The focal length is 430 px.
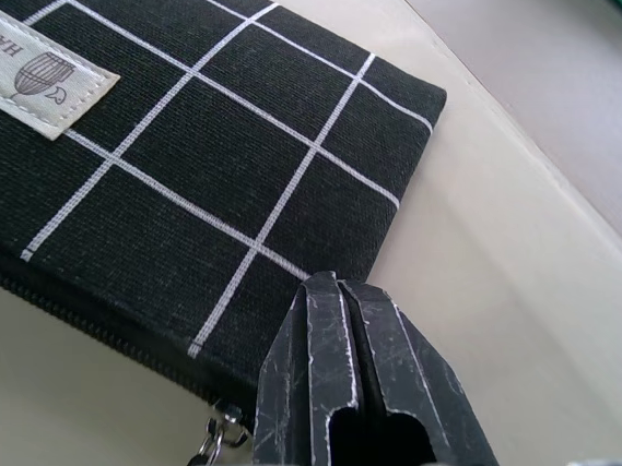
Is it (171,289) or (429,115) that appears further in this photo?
(429,115)

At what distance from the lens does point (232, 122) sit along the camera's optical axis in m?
0.115

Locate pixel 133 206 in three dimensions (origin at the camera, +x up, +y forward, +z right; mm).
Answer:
(6, 94, -39)

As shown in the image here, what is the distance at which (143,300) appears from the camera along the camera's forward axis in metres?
0.084

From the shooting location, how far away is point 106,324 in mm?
86

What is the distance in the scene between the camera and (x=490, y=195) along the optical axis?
148 mm

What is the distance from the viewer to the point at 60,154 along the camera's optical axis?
3.65 inches

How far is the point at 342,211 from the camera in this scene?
0.116 m

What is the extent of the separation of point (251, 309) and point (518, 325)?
0.079m

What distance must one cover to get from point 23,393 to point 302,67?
4.49 inches

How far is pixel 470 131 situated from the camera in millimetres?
163

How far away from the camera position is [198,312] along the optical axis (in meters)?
0.088

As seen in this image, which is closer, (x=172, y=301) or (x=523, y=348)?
(x=172, y=301)

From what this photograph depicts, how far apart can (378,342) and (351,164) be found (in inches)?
2.68

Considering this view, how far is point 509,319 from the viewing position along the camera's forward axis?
12.4 centimetres

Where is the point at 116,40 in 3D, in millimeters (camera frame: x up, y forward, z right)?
(53, 117, -53)

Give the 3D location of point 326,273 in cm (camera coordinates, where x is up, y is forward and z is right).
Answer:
(-0.9, 9.8, 0.3)

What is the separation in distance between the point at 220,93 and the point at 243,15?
0.033m

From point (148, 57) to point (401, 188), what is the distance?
80mm

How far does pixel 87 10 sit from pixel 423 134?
0.106 meters

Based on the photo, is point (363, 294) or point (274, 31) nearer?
point (363, 294)
